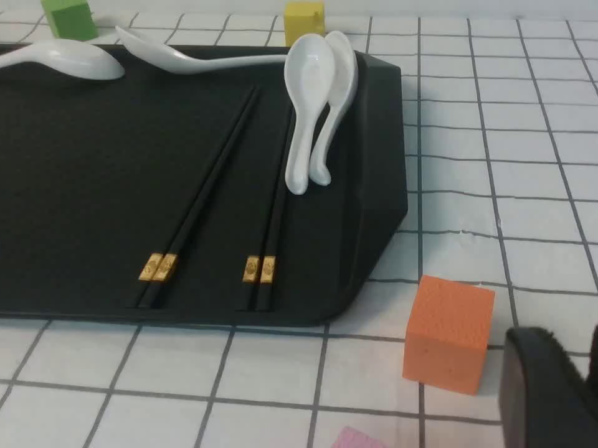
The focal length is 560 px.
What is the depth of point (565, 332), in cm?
28.5
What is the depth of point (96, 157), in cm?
40.3
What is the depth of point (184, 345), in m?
0.283
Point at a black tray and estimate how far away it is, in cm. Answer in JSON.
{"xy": [55, 186], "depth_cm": 37.9}
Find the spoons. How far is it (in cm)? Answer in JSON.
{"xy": [304, 106], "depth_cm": 42.0}
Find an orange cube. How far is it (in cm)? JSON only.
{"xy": [448, 332], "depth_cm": 24.3}
